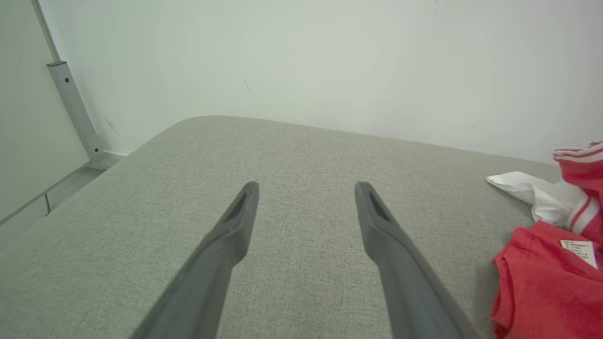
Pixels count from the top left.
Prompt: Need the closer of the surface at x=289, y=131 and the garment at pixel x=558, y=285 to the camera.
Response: The garment at pixel x=558, y=285.

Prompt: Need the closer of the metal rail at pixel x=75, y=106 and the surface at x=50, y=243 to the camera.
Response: The surface at x=50, y=243.

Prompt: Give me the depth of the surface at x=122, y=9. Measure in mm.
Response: Approx. 515 millimetres.

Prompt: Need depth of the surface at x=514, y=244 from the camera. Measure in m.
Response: Approx. 0.227 metres.

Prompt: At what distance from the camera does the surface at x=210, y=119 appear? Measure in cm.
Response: Approx. 45.3 centimetres.

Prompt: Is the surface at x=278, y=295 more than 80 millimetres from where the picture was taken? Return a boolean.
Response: True

